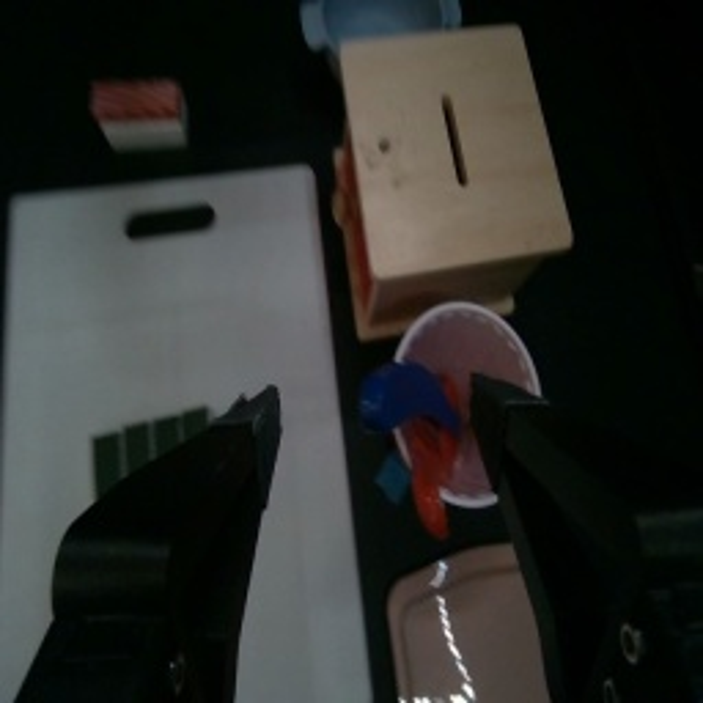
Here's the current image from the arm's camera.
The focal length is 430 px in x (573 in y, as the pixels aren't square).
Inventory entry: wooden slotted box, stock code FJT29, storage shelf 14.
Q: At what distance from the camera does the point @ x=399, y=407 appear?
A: 25.6 cm
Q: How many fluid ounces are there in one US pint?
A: There are 16 US fluid ounces in one US pint.
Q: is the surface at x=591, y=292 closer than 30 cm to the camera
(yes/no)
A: no
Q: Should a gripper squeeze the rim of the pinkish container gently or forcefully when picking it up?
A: Gently
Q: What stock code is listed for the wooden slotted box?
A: The stock code listed for the wooden slotted box is FJT29.
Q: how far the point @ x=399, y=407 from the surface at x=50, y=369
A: 31.2 cm
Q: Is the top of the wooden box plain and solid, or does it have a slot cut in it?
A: The top of the wooden box has a narrow slot cut in it.
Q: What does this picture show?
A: A dim, blurry view past two dark gripper fingers shows a white cutting board with green strips on it, a slotted wooden box, a pinkish cup-like container with red and blue items, and a few other objects on a dark surface.
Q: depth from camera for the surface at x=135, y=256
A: 39.9 cm
